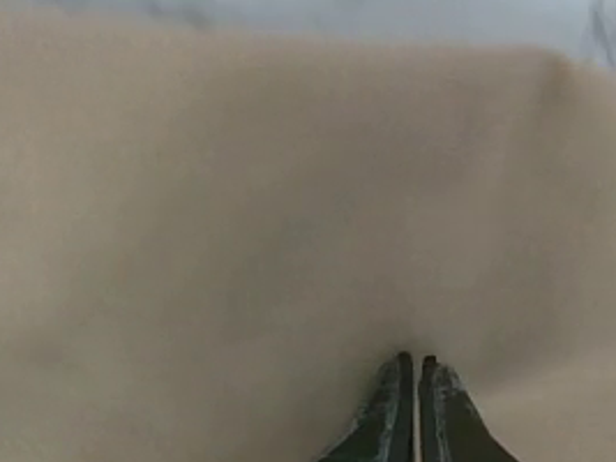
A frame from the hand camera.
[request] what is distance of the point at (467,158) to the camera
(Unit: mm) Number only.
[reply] 143
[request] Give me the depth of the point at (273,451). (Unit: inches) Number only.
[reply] 5.7
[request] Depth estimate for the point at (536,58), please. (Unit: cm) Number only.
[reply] 14.1
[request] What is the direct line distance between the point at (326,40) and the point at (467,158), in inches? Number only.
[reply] 1.2
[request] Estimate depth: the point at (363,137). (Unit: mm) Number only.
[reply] 135
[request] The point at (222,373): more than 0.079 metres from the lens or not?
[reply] yes
